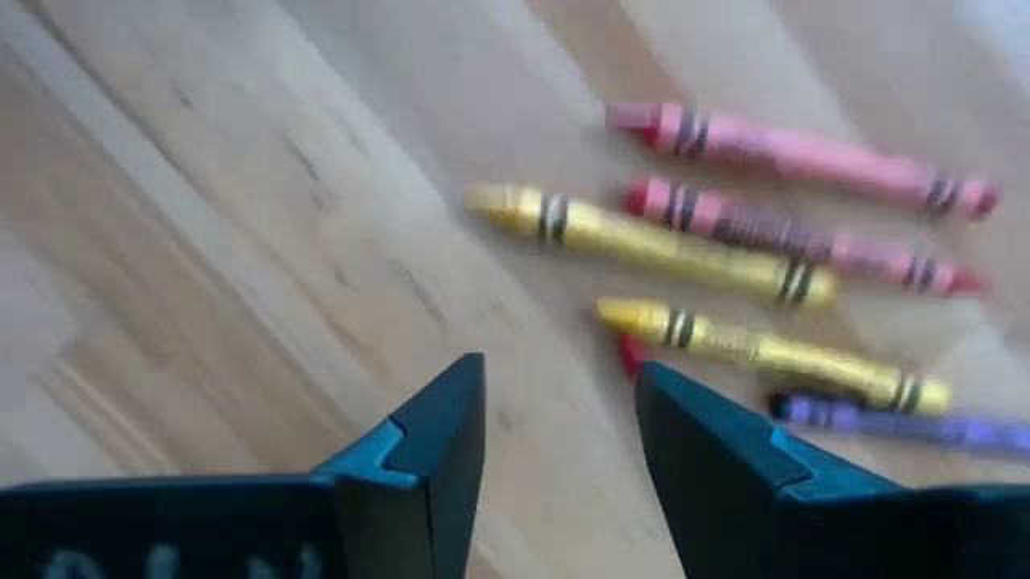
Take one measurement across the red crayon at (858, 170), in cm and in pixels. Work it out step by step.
Real size ≈ 9.7 cm
Edge pixels: (606, 112), (997, 203)
Size in the image = sqrt((997 - 606)^2 + (203 - 112)^2) = 401 px
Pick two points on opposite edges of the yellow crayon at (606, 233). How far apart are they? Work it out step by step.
Real size ≈ 9.3 cm
Edge pixels: (465, 195), (833, 295)
Size in the image = sqrt((833 - 465)^2 + (295 - 195)^2) = 381 px
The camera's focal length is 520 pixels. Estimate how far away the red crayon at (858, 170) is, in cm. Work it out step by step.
Depth = focal length * real size / size in the image = 520 * 9.7 / 401 = 12.6 cm
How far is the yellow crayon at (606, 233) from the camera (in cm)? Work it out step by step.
Depth = focal length * real size / size in the image = 520 * 9.3 / 381 = 12.7 cm
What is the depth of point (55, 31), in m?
0.12
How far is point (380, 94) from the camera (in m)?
0.12
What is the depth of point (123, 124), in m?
0.12
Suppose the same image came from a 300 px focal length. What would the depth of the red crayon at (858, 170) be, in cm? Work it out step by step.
Depth = focal length * real size / size in the image = 300 * 9.7 / 401 = 7.3 cm
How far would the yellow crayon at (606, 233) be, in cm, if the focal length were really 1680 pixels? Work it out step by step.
Depth = focal length * real size / size in the image = 1680 * 9.3 / 381 = 41.0 cm
